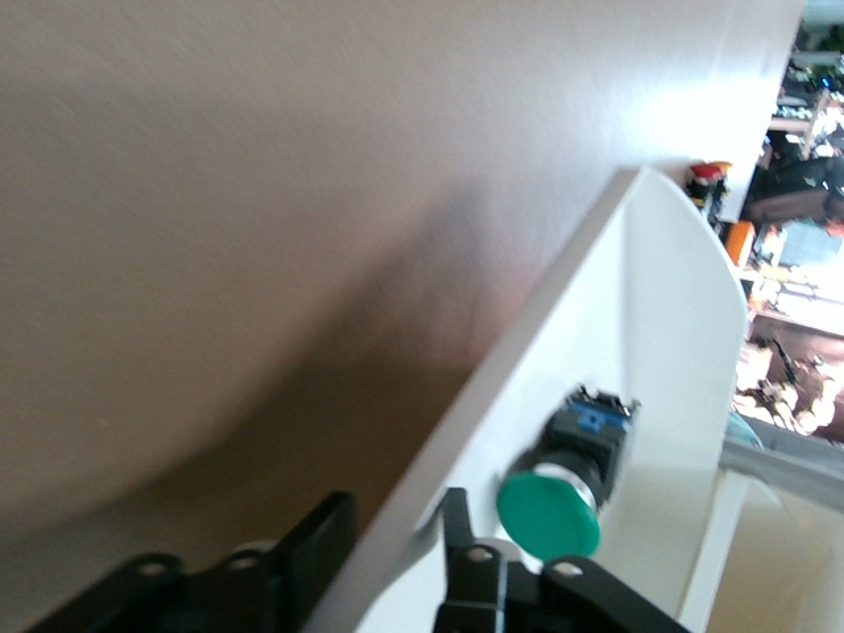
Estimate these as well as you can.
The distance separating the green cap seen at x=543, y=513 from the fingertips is 52 millimeters.
